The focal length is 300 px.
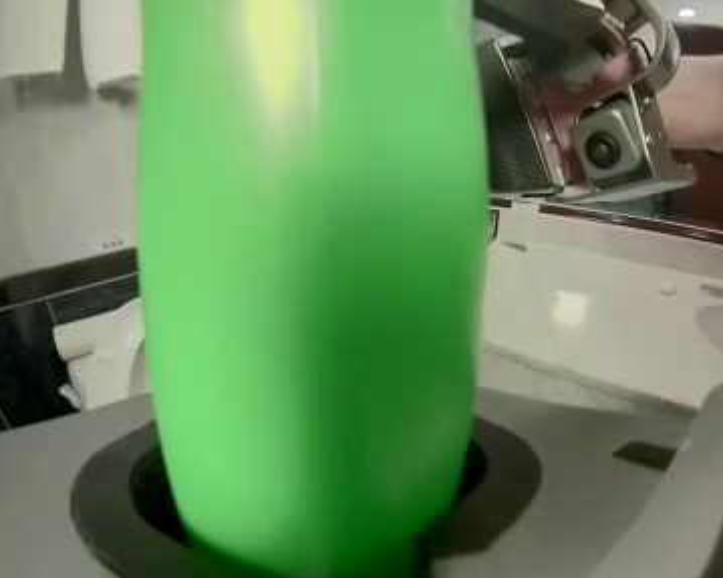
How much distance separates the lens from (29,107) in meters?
0.300

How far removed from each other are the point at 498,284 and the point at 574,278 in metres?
0.226

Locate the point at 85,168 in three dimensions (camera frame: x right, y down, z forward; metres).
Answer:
(-0.581, -0.231, 0.443)

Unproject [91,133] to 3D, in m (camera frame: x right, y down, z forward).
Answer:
(-0.565, -0.304, 0.424)

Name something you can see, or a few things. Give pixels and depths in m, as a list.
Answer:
- bottle (313, 172): 0.040 m

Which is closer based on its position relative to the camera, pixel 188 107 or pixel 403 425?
pixel 188 107

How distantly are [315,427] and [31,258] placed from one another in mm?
768

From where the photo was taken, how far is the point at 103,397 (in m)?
0.434

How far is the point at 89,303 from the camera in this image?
1.800 ft

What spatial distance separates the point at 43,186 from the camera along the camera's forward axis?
0.385 meters

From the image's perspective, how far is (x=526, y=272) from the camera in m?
0.777

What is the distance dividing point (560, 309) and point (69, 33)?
119.0 centimetres

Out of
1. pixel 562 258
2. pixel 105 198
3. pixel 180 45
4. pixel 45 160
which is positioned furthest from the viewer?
pixel 562 258

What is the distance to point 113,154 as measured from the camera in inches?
18.87

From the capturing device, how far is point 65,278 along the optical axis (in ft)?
1.597

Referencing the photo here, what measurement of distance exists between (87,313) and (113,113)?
18.75 inches

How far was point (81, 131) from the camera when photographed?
0.405m

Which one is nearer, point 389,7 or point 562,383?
point 389,7
